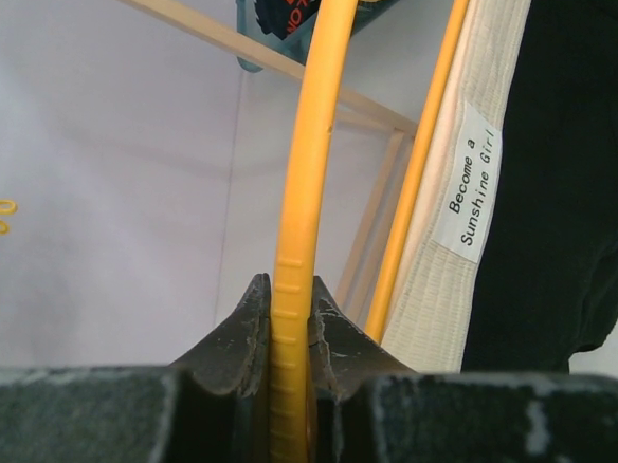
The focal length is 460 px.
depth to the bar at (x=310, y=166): 10 centimeters.
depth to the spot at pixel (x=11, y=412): 3 centimeters.
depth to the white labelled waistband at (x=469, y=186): 19 centimeters.
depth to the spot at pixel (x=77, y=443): 3 centimeters.
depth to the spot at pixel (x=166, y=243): 74 centimeters.
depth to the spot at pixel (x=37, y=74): 63 centimeters.
